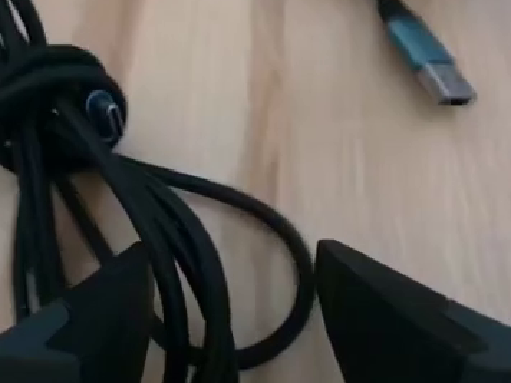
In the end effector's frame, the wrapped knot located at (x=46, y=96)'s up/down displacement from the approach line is 0.036 meters up.
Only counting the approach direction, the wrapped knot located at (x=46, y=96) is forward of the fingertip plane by 0.010 meters.
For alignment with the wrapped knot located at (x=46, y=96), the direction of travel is left.
